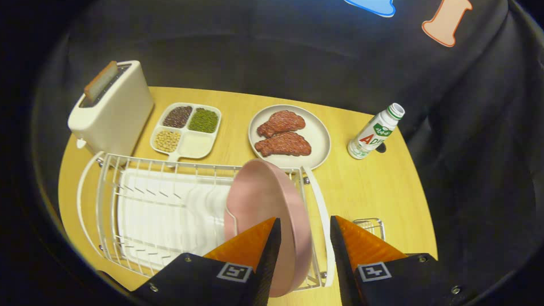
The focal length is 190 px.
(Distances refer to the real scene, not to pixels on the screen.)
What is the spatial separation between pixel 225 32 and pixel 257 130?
1.022 feet

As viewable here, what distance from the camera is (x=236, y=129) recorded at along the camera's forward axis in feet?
1.512

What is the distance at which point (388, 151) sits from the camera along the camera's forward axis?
20.07 inches

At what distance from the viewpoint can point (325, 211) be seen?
24.0 cm

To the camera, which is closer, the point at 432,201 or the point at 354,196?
the point at 354,196

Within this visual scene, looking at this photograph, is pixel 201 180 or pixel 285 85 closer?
pixel 201 180

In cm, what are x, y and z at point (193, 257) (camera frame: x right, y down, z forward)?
(-4.4, 6.2, 7.7)

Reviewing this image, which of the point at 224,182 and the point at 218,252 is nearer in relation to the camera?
the point at 218,252

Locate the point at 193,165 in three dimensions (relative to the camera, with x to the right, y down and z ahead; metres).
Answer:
(-0.143, 0.027, 0.317)

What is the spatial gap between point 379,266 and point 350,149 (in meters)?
0.435

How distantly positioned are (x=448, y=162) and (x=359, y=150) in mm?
571

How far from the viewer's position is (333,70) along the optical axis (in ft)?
1.554

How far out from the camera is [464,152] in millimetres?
469

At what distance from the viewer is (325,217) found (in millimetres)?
232

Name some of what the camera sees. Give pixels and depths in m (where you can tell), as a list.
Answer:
- wooden table (377, 189): 0.420 m
- divided tray (186, 129): 0.414 m
- pink plate (257, 195)
- basket (371, 228)
- bottle (374, 132): 0.373 m
- toaster (112, 109)

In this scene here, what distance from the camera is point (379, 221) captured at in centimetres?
27.9

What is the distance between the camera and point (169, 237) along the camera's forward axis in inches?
11.12

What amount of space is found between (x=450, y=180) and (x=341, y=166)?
2.039 feet
